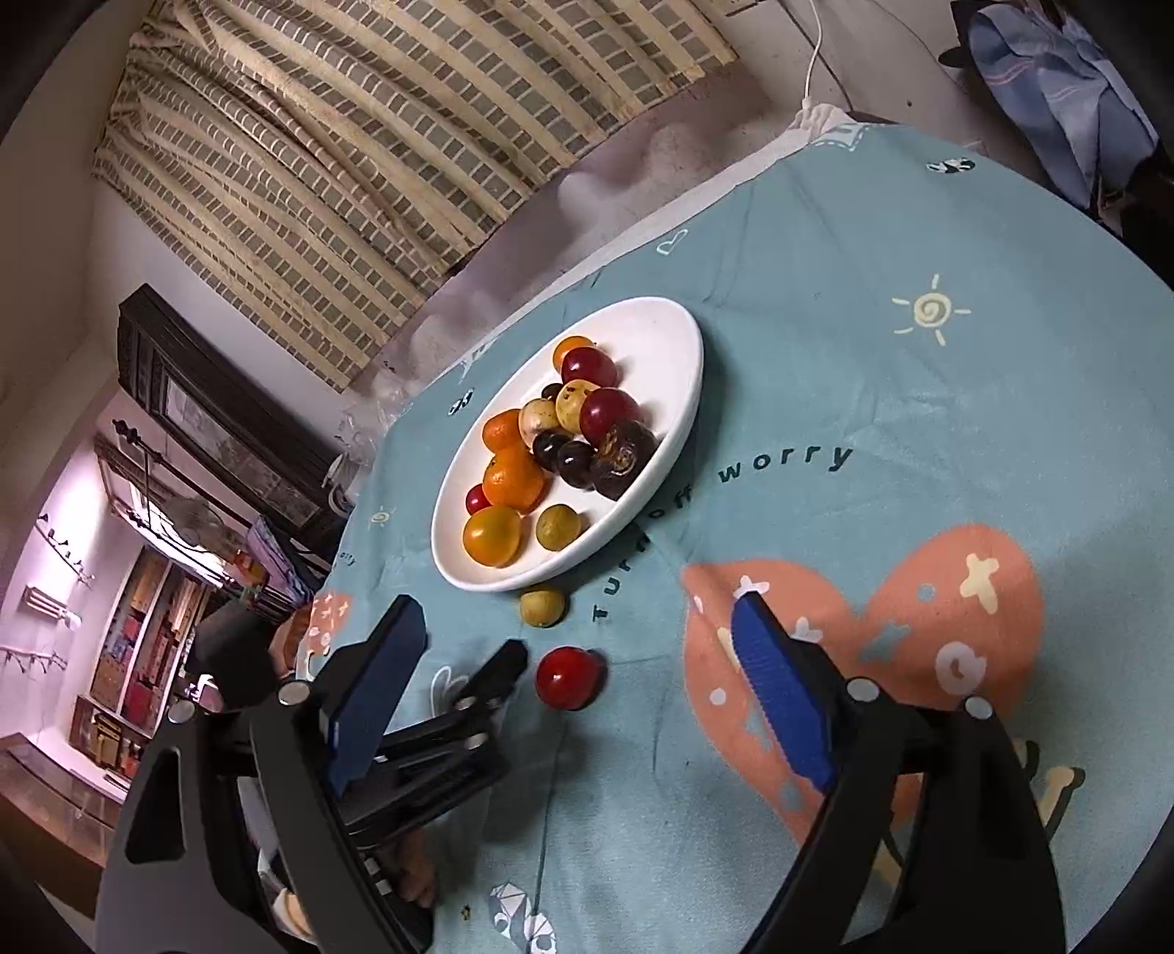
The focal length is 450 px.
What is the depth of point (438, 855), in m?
0.191
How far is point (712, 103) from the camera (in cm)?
68.0
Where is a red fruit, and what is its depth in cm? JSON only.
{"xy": [566, 676], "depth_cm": 19.6}
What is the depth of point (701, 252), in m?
0.367
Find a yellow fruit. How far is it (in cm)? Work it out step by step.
Location: (543, 605)
Endpoints: (519, 606), (568, 606)
Apparent size = 568 - 519 = 49 px
Real size ~ 2.8 cm
Depth = focal length * real size / apparent size = 450 * 2.8 / 49 = 25.7 cm
